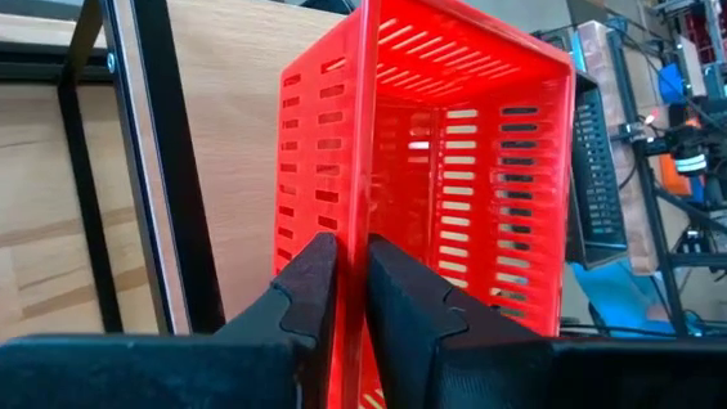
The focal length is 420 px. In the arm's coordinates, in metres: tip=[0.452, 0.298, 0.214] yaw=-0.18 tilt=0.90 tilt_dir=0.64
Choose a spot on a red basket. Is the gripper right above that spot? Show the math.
Red basket: pixel (425, 112)
Spot straight below the gripper: (218, 267)
Gap right in the image ~ 0.072 m
Gap up in the image ~ 0.070 m
Image right, in the arm's axes = (cos(yaw), sin(yaw)) = (cos(-0.18), sin(-0.18)) = (0.984, -0.179)
Image up, in the arm's axes = (-sin(yaw), cos(yaw)) = (0.179, 0.984)
Move = gap right * image right + gap up * image up = 0.072 * (0.984, -0.179) + 0.070 * (0.179, 0.984) = (0.083, 0.056) m
Goal = tip + move = (0.452, 0.298) + (0.083, 0.056) = (0.535, 0.354) m
Distance to move = sqrt(0.083**2 + 0.056**2) = 0.100 m
Lined up (within 0.02 m)? 0.100 >= 0.02, so no
